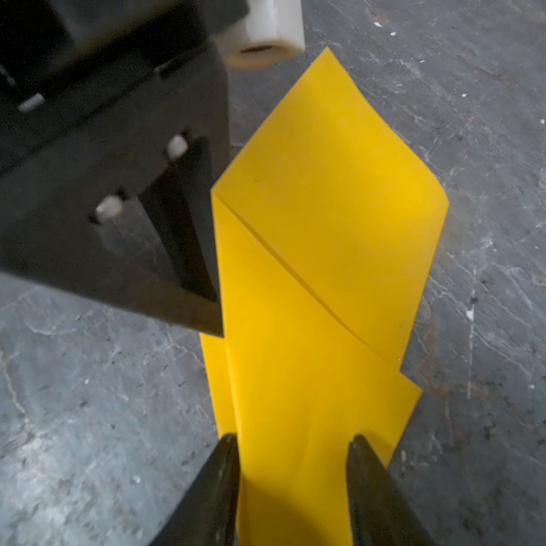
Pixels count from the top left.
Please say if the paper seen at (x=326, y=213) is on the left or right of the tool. Right.
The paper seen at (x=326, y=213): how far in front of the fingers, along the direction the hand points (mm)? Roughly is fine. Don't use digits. Fifty-six millimetres.
